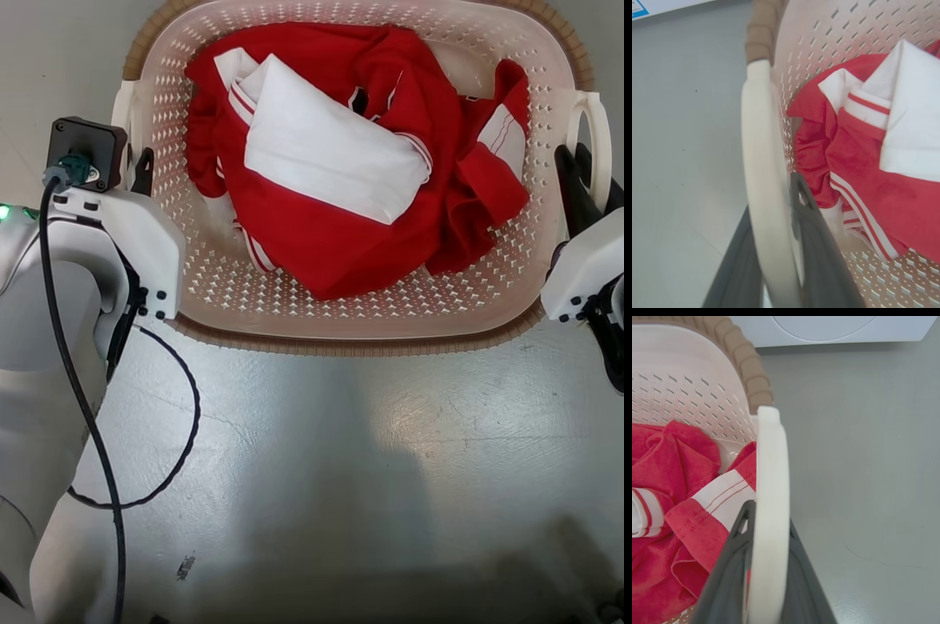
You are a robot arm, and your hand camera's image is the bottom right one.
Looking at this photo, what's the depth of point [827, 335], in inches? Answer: 8.7 inches
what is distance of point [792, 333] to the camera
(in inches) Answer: 8.6 inches
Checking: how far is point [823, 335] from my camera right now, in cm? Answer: 22.3 centimetres
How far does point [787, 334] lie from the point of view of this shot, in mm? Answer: 219 millimetres
